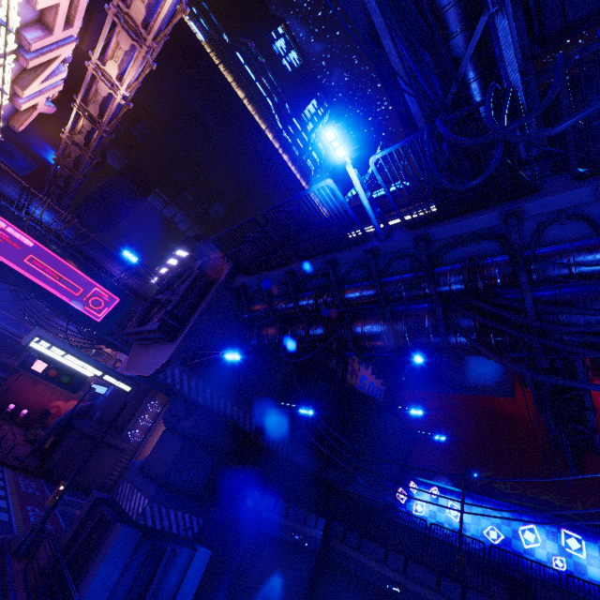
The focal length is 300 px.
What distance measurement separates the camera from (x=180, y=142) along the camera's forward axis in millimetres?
76438

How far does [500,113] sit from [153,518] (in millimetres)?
15795

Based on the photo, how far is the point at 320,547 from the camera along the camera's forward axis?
1633 cm

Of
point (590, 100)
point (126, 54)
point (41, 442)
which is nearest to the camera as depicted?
point (590, 100)

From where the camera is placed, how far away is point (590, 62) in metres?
9.19

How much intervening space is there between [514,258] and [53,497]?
741 inches

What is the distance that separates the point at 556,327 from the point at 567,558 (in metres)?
18.0

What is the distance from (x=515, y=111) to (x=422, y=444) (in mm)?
24288

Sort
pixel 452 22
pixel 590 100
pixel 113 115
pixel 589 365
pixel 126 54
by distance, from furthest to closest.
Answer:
pixel 113 115 > pixel 126 54 > pixel 589 365 > pixel 590 100 > pixel 452 22

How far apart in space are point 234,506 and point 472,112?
17562 millimetres

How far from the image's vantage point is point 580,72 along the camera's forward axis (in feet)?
15.6

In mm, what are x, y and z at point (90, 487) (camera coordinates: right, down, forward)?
(-17188, 15342, 24609)

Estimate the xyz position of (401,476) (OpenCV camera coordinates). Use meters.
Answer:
(7.64, 13.28, 22.55)

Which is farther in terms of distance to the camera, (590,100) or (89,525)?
(89,525)

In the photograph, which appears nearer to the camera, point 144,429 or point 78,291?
point 78,291

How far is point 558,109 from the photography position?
33.2 ft

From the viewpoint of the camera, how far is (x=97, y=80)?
2223 cm

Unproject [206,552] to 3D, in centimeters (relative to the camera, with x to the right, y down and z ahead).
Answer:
(-369, 999, 1187)

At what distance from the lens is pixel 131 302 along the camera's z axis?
94.3ft

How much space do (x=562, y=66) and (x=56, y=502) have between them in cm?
2057

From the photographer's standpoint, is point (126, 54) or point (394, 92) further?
point (126, 54)

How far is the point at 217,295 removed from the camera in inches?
527

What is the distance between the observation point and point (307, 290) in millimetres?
11977
